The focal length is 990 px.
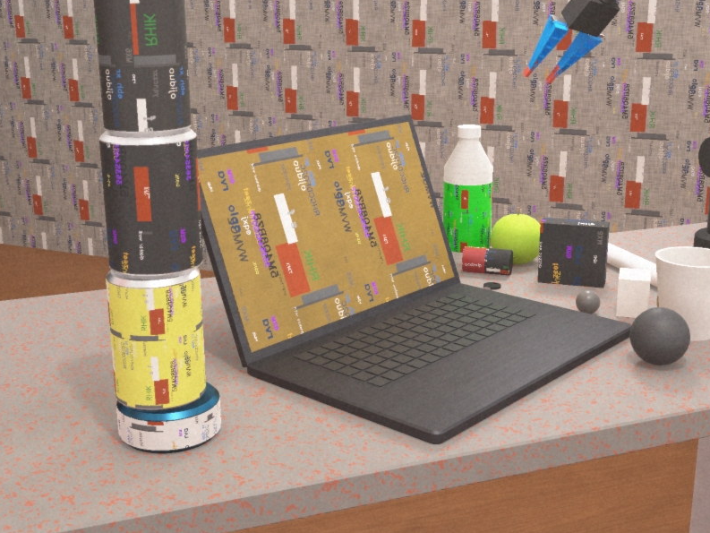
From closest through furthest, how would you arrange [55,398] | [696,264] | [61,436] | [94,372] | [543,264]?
[61,436] < [55,398] < [94,372] < [696,264] < [543,264]

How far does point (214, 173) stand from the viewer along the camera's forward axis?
0.97 m

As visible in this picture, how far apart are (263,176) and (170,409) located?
30.4cm

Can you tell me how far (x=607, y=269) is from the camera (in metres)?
1.29

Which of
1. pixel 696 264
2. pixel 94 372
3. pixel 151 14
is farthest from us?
pixel 696 264

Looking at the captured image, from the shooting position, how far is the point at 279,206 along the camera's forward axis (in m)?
1.02

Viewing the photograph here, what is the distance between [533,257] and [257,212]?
448mm

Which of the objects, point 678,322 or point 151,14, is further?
point 678,322

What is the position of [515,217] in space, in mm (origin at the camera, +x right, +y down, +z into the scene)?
(210, -64, 1295)

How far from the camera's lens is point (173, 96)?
73.3cm

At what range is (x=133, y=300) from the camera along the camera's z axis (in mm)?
762

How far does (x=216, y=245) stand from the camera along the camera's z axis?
952mm

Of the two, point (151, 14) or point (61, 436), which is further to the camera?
point (61, 436)

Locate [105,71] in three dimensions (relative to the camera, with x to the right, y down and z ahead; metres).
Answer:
(-0.184, -0.144, 0.727)

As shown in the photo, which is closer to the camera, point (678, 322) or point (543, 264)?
point (678, 322)

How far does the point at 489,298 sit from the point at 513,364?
199 millimetres

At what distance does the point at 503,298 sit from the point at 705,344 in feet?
0.74

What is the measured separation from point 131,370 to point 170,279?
0.08 meters

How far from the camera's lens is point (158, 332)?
770 mm

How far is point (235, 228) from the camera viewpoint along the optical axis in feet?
3.19

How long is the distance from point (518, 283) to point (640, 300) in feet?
0.58

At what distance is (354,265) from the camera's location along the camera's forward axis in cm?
107.6

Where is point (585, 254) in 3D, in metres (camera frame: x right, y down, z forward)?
(0.282, -0.014, 1.205)
